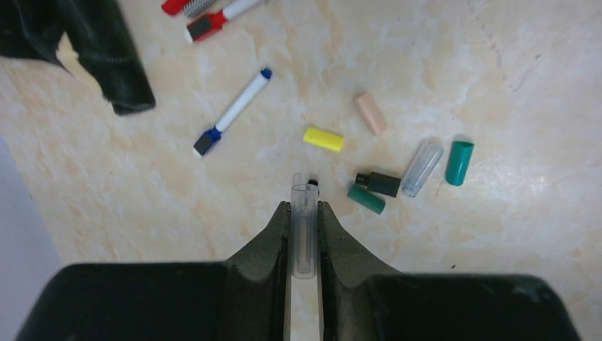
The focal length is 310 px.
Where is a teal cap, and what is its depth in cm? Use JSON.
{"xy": [461, 153], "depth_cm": 20.7}
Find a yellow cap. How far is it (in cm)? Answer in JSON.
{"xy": [316, 136], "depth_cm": 23.8}
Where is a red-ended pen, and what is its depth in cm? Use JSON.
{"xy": [201, 28], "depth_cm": 23.1}
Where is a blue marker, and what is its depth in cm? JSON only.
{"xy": [211, 135], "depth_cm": 27.1}
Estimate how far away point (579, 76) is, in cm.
17.6
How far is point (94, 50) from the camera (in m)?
0.254
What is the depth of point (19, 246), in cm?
45.0
